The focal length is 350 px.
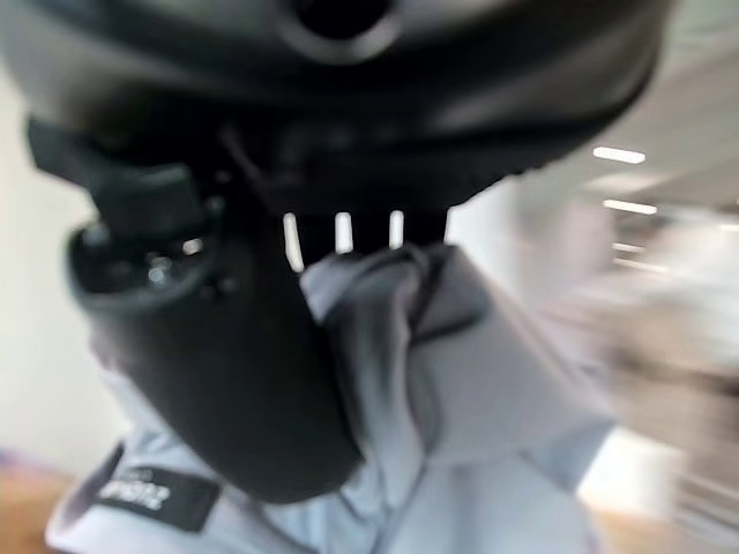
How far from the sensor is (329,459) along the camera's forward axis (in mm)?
81

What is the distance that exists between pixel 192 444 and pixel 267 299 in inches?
1.45

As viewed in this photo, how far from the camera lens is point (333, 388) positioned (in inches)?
3.18

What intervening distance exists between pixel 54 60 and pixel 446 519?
110mm

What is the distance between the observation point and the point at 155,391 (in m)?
0.066

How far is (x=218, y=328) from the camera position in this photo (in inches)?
2.41

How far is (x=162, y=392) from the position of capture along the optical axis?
6.6 centimetres

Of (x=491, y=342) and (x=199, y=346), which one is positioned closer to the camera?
(x=199, y=346)

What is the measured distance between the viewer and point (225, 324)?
61 millimetres

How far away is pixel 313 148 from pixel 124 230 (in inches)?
1.31

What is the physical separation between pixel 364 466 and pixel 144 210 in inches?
2.79

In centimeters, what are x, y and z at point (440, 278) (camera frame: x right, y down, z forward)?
(2.0, -0.3, 9.6)

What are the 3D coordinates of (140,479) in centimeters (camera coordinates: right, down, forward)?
(-6.7, 5.6, 10.2)

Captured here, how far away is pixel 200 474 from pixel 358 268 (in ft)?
0.244

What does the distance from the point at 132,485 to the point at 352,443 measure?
71mm

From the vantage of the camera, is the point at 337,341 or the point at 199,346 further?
the point at 337,341

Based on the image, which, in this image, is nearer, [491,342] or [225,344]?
[225,344]

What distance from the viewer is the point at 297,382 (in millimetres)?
73

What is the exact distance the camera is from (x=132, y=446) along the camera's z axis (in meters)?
0.107

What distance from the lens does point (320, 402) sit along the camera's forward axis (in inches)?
3.06

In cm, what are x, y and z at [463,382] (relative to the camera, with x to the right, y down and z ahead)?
(2.4, 2.3, 8.6)
